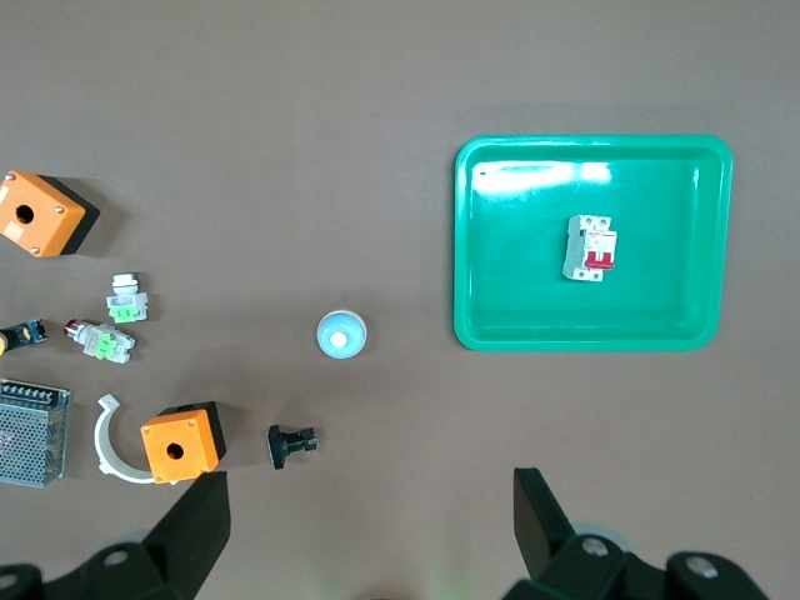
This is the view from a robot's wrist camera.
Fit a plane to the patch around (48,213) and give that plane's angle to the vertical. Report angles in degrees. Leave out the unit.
83
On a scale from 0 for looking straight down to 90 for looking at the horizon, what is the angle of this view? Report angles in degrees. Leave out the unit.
8
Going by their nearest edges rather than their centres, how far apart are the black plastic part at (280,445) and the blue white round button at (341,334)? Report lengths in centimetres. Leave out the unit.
11
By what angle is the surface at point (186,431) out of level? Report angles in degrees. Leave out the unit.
4
